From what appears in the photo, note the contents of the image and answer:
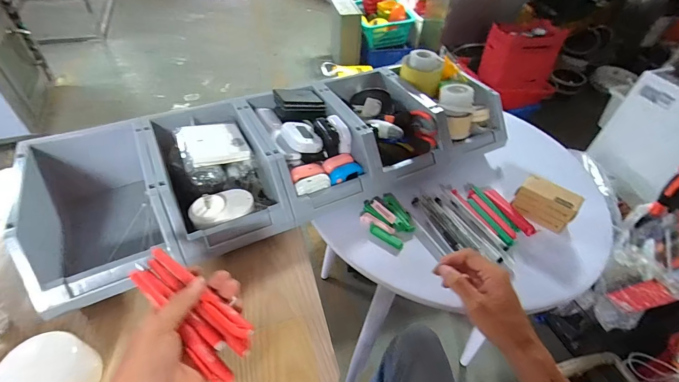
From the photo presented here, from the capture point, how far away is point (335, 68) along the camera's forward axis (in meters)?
2.082

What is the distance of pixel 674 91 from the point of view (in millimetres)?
1031

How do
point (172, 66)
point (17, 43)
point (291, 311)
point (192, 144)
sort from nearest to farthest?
point (291, 311), point (192, 144), point (17, 43), point (172, 66)

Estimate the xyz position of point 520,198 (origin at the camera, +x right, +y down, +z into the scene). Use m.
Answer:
(0.310, 0.012, 0.565)

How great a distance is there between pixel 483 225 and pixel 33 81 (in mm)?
2418

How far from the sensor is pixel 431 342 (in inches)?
24.26

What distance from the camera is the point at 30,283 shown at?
0.369 metres

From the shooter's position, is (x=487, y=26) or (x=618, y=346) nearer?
(x=618, y=346)

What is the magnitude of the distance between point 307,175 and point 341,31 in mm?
1999

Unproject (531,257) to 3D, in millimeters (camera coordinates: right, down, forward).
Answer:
(301, 105, 517)

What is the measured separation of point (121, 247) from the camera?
0.484m

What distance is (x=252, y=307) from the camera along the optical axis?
43.4cm

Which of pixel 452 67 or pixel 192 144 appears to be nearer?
pixel 192 144

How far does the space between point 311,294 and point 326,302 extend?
33.23 inches

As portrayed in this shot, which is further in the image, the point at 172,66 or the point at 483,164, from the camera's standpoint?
the point at 172,66

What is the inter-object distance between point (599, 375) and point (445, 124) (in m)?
0.897

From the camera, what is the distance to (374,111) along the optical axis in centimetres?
66.5

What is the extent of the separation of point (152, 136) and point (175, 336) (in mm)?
334

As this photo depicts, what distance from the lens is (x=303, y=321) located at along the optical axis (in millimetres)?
427

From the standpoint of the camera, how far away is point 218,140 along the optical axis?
514mm

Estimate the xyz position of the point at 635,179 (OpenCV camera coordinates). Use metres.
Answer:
(1.068, -0.043, 1.189)

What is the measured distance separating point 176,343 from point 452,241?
1.330 feet

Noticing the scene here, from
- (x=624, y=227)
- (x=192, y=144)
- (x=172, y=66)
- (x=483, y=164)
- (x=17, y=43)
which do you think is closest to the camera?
(x=192, y=144)
